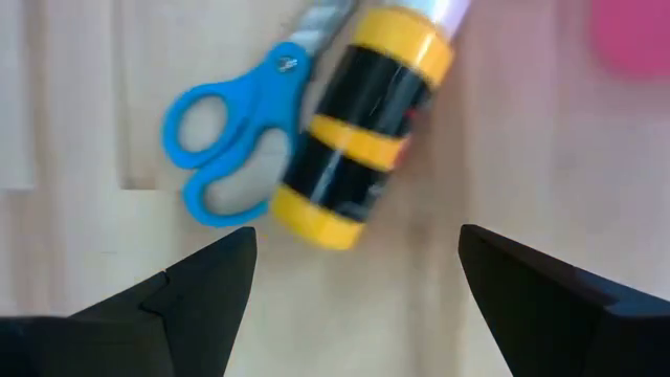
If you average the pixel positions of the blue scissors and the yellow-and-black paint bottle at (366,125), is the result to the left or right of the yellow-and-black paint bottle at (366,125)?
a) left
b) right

a

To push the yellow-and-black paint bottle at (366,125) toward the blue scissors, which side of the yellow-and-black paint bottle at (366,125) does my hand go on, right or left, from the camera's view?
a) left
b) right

b

